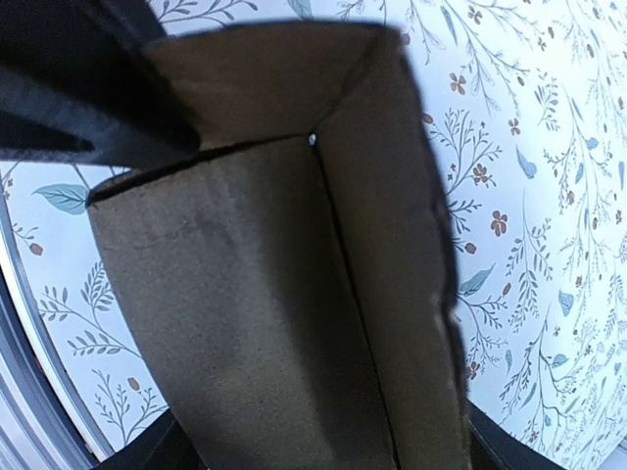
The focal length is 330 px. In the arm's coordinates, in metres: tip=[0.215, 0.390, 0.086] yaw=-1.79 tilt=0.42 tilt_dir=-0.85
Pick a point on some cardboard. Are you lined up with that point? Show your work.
Cardboard: pixel (279, 264)
Where the gripper would land: (318, 405)
Error right in the image ≈ -0.013 m
Error up in the image ≈ 0.050 m
Image right, in the arm's axes = (cos(yaw), sin(yaw)) = (cos(-1.79), sin(-1.79)) = (-0.217, -0.976)
Image up, in the arm's axes = (-sin(yaw), cos(yaw)) = (0.976, -0.217)
Move = error right × image right + error up × image up = -0.013 × (-0.217, -0.976) + 0.050 × (0.976, -0.217) = (0.052, 0.002) m
New position = tip + move = (0.215, 0.390) + (0.052, 0.002) = (0.267, 0.392) m
Distance to move = √(0.052² + 0.002²) = 0.052 m
Lined up (within 0.02 m)? 0.052 ≥ 0.02, so no
